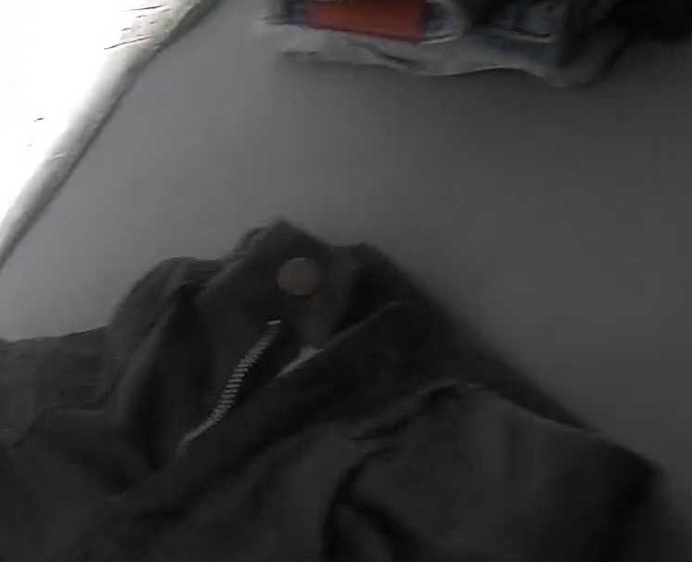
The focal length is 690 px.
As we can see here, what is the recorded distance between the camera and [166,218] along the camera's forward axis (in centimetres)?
48.4

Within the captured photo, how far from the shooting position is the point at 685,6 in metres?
0.332

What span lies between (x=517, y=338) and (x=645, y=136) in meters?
0.130

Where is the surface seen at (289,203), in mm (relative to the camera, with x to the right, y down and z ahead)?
(-34, -48, 424)

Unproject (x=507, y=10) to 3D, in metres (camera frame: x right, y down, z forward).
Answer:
(0.076, -0.134, 0.312)

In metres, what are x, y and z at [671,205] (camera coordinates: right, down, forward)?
(0.151, -0.041, 0.299)

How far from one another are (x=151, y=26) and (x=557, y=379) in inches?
19.99

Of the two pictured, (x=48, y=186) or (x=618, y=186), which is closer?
(x=618, y=186)

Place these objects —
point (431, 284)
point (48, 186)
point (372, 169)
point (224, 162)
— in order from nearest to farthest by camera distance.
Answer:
point (431, 284) < point (372, 169) < point (224, 162) < point (48, 186)

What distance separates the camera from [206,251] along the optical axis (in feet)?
1.448

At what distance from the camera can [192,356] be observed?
381 mm

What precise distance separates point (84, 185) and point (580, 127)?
0.421m

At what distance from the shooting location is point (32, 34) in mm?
520

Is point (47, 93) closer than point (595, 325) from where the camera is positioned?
No

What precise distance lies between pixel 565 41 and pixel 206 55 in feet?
1.220

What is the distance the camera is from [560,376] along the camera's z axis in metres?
0.281

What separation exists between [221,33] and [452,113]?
29.6 centimetres

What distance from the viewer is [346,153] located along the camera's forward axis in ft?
1.392

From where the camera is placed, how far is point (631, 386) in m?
0.263

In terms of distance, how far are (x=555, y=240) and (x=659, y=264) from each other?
52mm

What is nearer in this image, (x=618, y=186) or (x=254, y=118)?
(x=618, y=186)

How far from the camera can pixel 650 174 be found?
1.027ft

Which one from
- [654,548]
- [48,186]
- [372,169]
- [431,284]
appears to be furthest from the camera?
[48,186]
